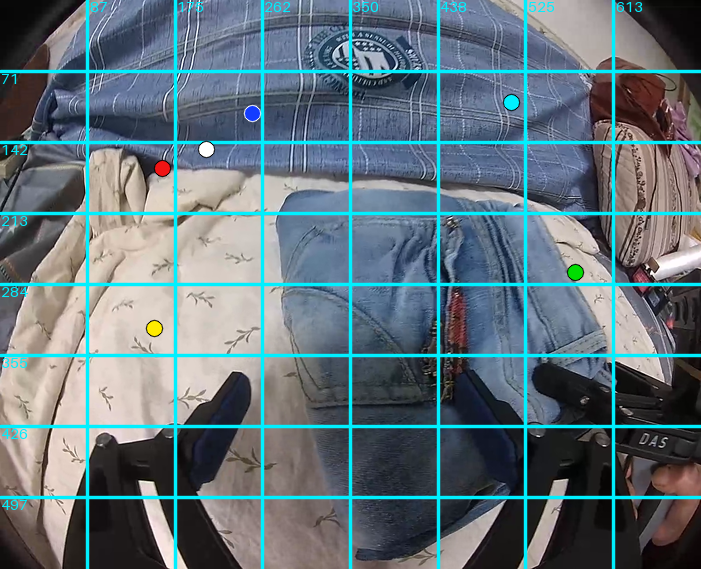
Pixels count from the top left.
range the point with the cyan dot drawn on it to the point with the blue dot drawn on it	41 centimeters
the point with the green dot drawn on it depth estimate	26 centimeters
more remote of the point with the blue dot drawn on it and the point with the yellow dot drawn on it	The point with the blue dot drawn on it
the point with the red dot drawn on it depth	24 centimeters
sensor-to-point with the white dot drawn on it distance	25 centimeters
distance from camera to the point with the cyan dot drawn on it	30 centimeters
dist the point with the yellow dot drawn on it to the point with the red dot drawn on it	22 centimeters
